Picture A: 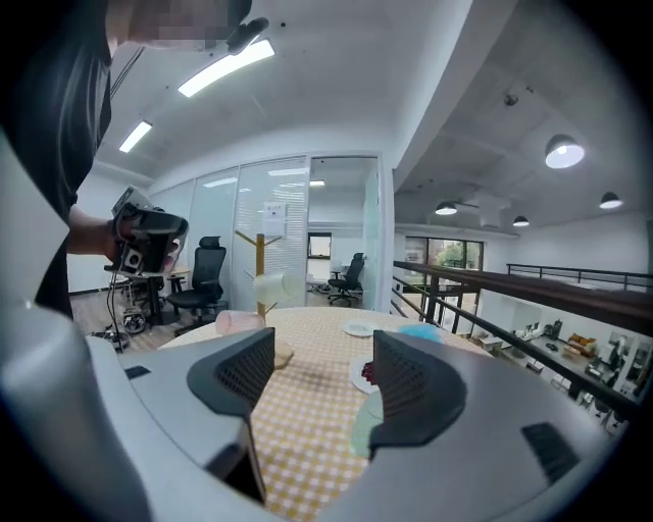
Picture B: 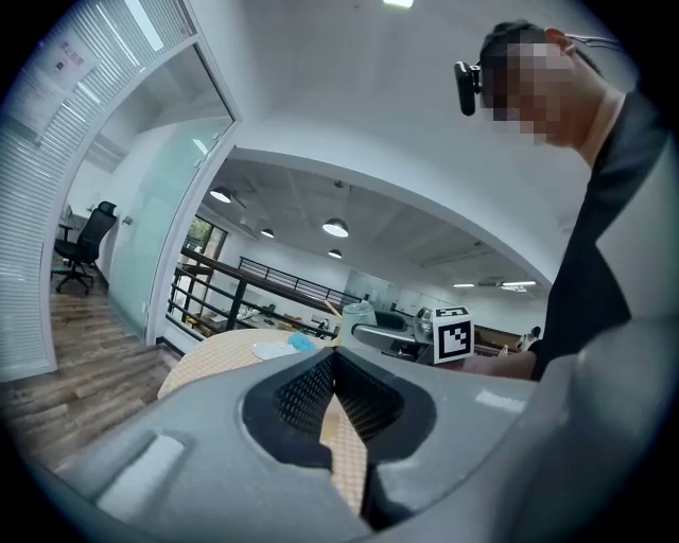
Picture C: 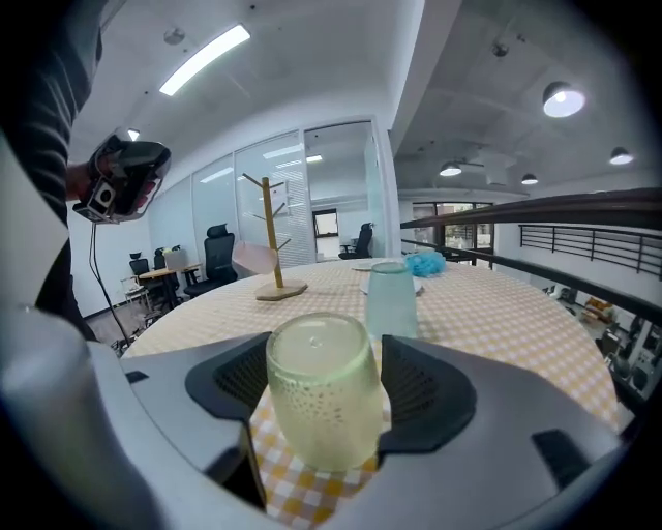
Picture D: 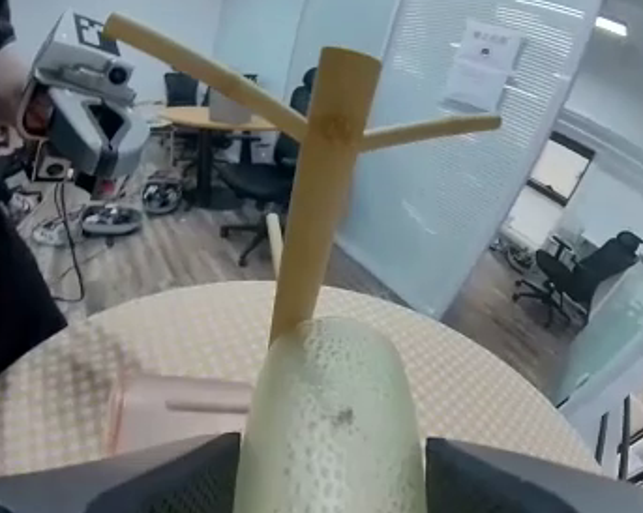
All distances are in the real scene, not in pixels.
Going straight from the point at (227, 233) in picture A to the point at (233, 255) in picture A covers 0.34m.
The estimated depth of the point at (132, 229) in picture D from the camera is 1.89m.
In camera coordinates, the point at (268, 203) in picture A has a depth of 1.96m.
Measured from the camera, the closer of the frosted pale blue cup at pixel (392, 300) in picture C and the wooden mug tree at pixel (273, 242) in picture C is the frosted pale blue cup.
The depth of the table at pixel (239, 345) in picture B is 0.59m.
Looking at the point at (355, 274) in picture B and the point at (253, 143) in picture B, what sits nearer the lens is the point at (253, 143) in picture B.
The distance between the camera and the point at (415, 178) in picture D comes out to 1.72m.
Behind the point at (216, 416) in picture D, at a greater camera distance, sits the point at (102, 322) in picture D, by 0.19m.
